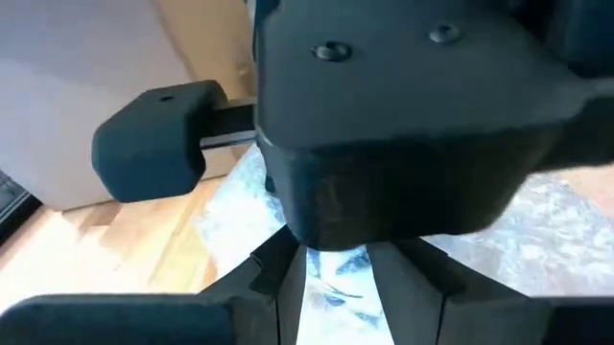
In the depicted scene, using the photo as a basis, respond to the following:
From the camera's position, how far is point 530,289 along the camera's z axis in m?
0.181

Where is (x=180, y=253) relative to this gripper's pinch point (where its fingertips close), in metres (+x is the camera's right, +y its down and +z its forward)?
(-0.127, 0.052, 0.172)

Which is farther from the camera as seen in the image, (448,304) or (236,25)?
(236,25)

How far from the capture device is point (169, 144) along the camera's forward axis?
90 millimetres

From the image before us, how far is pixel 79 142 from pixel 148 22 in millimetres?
154

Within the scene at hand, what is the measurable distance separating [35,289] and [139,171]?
1.038 feet

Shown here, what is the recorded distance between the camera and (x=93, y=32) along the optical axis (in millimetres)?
229

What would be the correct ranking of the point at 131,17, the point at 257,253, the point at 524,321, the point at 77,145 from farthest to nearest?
1. the point at 77,145
2. the point at 131,17
3. the point at 257,253
4. the point at 524,321

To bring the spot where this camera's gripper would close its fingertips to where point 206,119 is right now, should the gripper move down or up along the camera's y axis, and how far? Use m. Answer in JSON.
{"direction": "up", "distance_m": 0.039}

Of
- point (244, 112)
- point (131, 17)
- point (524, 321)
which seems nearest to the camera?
point (524, 321)

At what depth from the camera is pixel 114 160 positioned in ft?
0.292

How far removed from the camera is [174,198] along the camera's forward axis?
1.130 feet

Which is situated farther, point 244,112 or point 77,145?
point 77,145

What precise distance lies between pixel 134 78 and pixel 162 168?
0.209 m

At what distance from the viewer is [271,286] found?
60mm

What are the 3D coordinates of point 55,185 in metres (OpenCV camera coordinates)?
(-0.283, 0.011, 0.342)

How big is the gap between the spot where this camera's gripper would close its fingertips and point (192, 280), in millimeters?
194

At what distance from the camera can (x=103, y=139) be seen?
9.0 cm

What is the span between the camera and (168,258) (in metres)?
0.281

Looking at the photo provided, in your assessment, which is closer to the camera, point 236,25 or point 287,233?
point 287,233

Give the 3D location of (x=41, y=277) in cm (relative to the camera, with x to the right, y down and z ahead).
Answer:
(-26.8, 10.2, 30.7)

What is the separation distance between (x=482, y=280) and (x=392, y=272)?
0.024 meters

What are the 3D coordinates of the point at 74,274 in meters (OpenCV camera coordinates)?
(-0.228, 0.096, 0.298)

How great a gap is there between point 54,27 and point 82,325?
0.279 metres

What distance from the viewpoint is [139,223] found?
1.074 feet

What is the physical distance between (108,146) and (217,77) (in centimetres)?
23.3

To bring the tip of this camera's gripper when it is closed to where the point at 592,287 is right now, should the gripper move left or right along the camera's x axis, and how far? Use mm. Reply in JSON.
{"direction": "right", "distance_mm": 149}
